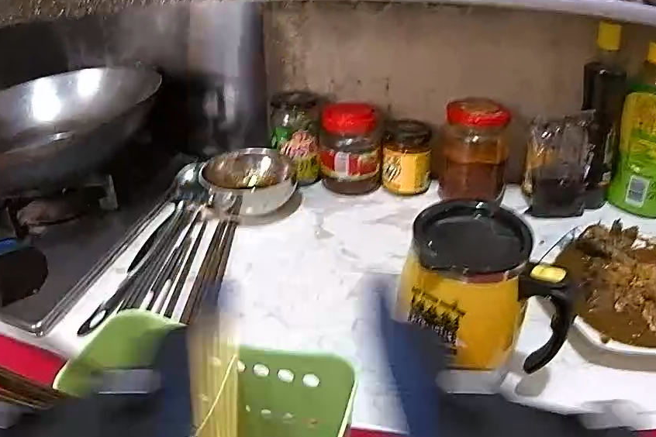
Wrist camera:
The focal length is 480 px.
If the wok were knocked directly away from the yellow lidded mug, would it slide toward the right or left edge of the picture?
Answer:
left
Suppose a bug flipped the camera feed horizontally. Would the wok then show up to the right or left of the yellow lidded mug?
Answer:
right
